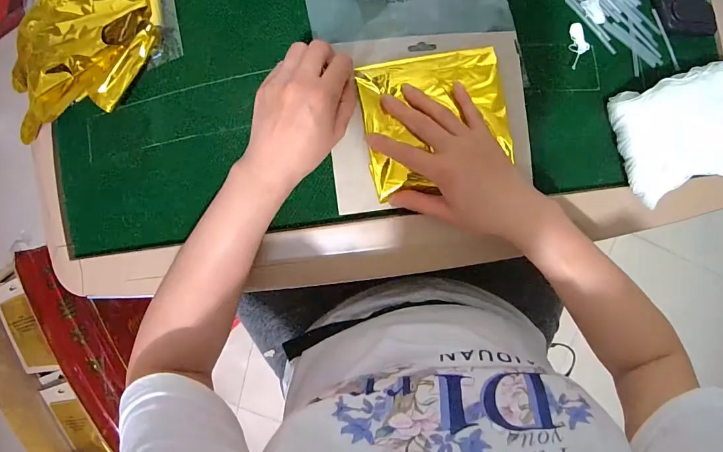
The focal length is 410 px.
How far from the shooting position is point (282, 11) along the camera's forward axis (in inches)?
14.12

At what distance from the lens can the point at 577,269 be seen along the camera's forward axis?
0.30 meters

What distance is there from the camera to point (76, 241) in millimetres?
392

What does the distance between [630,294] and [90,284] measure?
22.29 inches

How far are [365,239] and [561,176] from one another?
21.1 cm

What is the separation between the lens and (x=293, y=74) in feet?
0.98

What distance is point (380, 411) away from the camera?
0.814 ft

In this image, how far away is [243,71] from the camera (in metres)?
0.37

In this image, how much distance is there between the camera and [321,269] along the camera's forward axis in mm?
465

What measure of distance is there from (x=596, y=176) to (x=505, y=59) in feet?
0.51

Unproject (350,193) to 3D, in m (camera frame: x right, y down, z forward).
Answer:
(-0.010, -0.030, 0.381)

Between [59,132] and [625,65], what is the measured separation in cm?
66.3

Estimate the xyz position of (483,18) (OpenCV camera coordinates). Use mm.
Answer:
(117, -205, 349)

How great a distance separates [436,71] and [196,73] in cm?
23.9

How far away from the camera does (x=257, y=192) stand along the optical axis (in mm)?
304

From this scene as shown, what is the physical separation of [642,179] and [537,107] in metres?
0.13

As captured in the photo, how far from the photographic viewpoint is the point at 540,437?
21.5cm

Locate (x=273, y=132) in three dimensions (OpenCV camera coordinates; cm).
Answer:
(-6.8, -7.0, 30.0)
